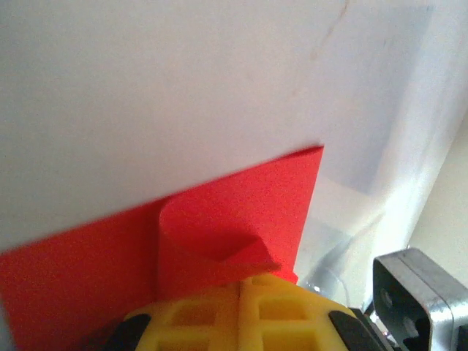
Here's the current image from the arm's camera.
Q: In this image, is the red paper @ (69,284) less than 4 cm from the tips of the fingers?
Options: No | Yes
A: No
